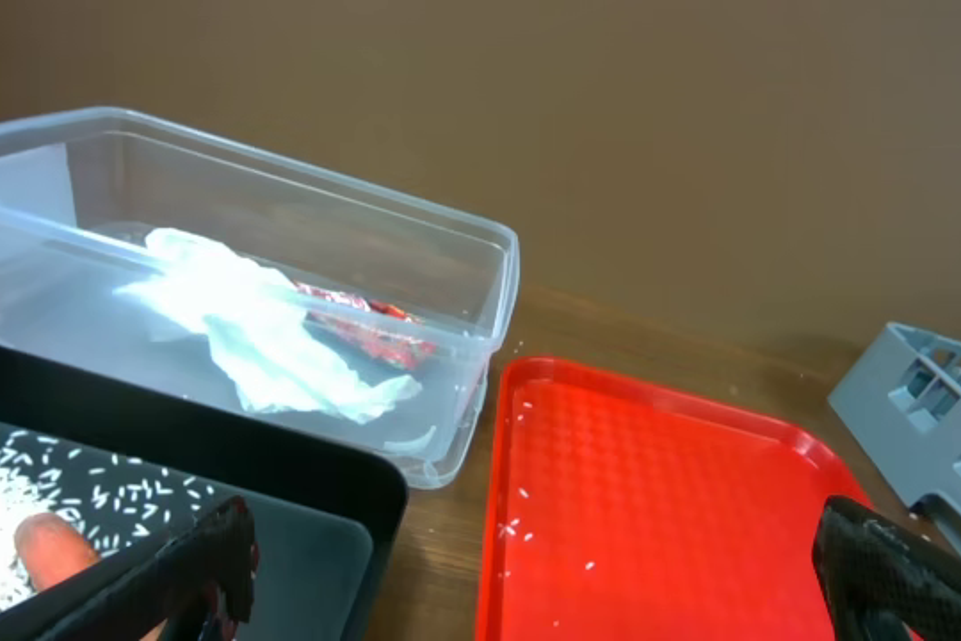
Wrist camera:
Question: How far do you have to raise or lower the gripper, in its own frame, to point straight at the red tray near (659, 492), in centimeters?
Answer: 20.9cm down.

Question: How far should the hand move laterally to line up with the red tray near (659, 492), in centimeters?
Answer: 8.3cm to the right.

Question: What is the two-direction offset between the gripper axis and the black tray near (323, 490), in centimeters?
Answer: 11.2cm to the left; 13.7cm down.

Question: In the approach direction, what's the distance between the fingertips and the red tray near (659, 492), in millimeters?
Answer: Approximately 236mm.

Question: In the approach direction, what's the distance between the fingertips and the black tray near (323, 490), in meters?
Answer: Approximately 0.158m.

